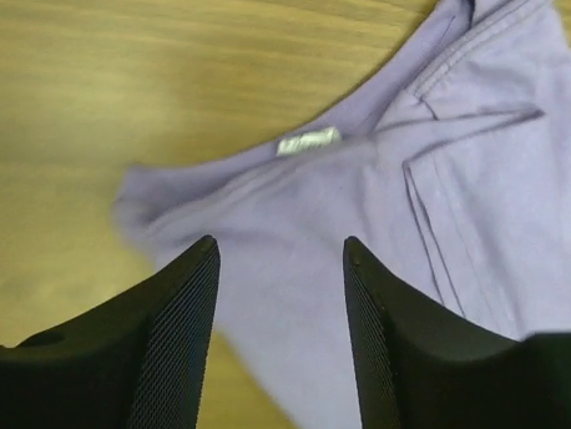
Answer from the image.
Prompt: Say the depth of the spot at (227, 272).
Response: 9.6in

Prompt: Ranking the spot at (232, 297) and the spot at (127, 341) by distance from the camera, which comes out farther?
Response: the spot at (232, 297)

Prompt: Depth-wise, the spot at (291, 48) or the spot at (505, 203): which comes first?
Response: the spot at (291, 48)

